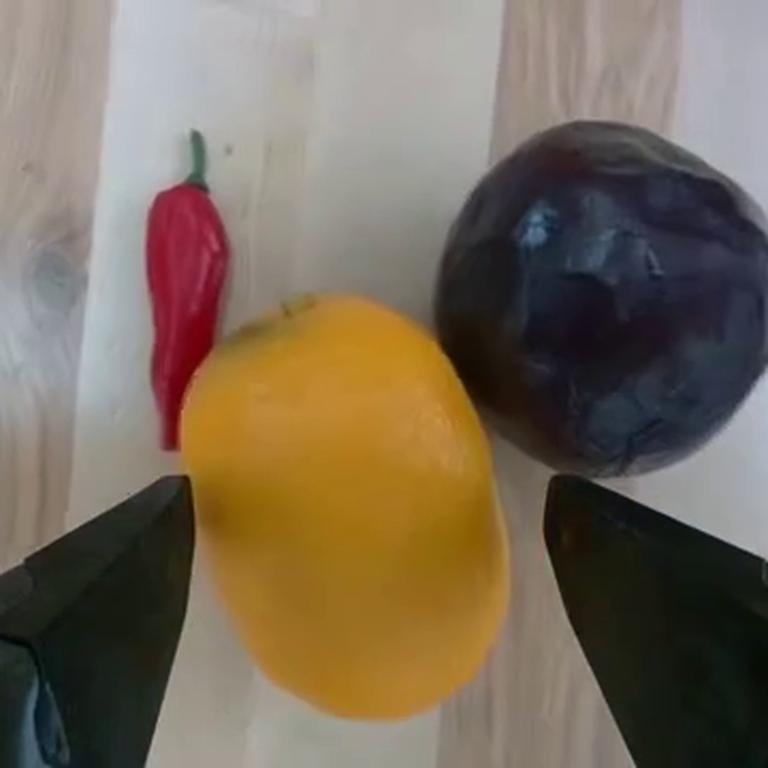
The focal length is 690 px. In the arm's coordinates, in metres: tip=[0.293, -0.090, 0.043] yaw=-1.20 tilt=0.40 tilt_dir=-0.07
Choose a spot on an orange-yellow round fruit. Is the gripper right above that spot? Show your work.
Orange-yellow round fruit: at (344, 502)
Where the gripper would land: (371, 511)
Offset right in the picture ≈ -0.005 m
Offset up in the picture ≈ 0.002 m
Picture right, in the arm's axes = (cos(yaw), sin(yaw)) = (cos(-1.20), sin(-1.20)) = (0.362, -0.932)
Picture up, in the arm's axes = (-sin(yaw), cos(yaw)) = (0.932, 0.362)
Move = offset right × picture right + offset up × picture up = -0.005 × (0.362, -0.932) + 0.002 × (0.932, 0.362) = (0.000, 0.005) m
Goal = tip + move = (0.293, -0.090) + (0.000, 0.005) = (0.293, -0.085) m
Length of the move = √(0.000² + 0.005²) = 0.005 m
Lined up (within 0.02 m)? 0.005 < 0.02, so yes
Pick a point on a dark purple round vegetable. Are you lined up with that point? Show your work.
Dark purple round vegetable: at (611, 289)
Where the gripper would land: (371, 511)
Offset right in the picture ≈ 0.039 m
Offset up in the picture ≈ 0.035 m
Picture right, in the arm's axes = (cos(yaw), sin(yaw)) = (cos(-1.20), sin(-1.20)) = (0.362, -0.932)
Picture up, in the arm's axes = (-sin(yaw), cos(yaw)) = (0.932, 0.362)
Move = offset right × picture right + offset up × picture up = 0.039 × (0.362, -0.932) + 0.035 × (0.932, 0.362) = (0.047, -0.024) m
Goal = tip + move = (0.293, -0.090) + (0.047, -0.024) = (0.340, -0.114) m
Length of the move = √(0.047² + (-0.024)²) = 0.053 m
Lined up (within 0.02 m)? 0.053 ≥ 0.02, so no
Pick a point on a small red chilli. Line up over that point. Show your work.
Small red chilli: at (186, 278)
Where the gripper would land: (371, 511)
Offset right in the picture ≈ -0.028 m
Offset up in the picture ≈ 0.043 m
Picture right, in the arm's axes = (cos(yaw), sin(yaw)) = (cos(-1.20), sin(-1.20)) = (0.362, -0.932)
Picture up, in the arm's axes = (-sin(yaw), cos(yaw)) = (0.932, 0.362)
Move = offset right × picture right + offset up × picture up = -0.028 × (0.362, -0.932) + 0.043 × (0.932, 0.362) = (0.030, 0.042) m
Goal = tip + move = (0.293, -0.090) + (0.030, 0.042) = (0.323, -0.048) m
Length of the move = √(0.030² + 0.042²) = 0.052 m
Lined up before the move (within 0.02 m)? 0.052 ≥ 0.02, so no
